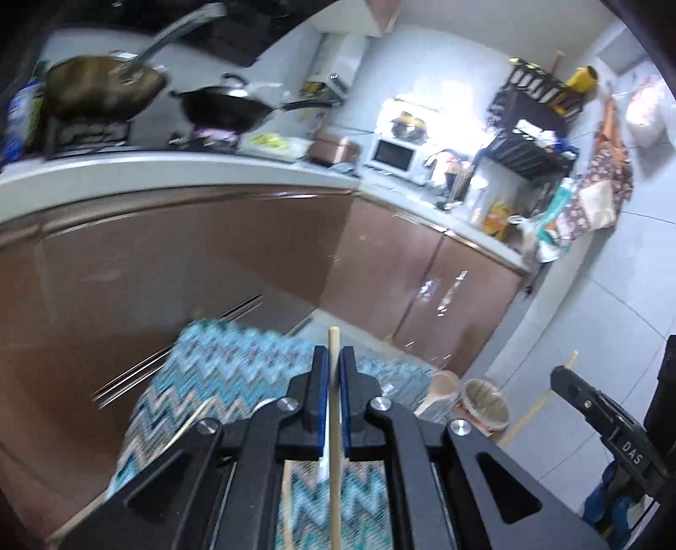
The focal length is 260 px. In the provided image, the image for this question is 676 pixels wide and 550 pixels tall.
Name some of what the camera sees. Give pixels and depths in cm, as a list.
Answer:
- wooden chopstick [335,444]: 10.7 cm
- zigzag mat [220,372]: 42.6 cm

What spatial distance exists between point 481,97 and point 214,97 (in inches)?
64.36

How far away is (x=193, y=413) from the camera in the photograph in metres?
0.331

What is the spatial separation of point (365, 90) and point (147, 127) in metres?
1.443

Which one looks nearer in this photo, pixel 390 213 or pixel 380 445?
pixel 380 445

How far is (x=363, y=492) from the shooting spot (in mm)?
300

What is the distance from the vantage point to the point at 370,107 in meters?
1.462

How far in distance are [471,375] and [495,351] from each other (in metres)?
0.206

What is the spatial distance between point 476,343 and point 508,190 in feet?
3.276

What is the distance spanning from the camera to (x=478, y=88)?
1.153 meters

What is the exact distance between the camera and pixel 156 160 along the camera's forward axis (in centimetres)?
26.5

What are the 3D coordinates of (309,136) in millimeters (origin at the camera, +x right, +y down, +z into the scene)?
(-163, -975, 1500)

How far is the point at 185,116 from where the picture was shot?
549 mm

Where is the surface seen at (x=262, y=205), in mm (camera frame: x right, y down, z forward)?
(-169, -184, 568)

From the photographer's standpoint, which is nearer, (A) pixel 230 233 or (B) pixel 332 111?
(A) pixel 230 233

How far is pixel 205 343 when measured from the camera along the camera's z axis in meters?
0.471

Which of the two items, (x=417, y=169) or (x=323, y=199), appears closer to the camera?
(x=323, y=199)

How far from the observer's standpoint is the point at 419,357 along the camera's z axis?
131.4 centimetres
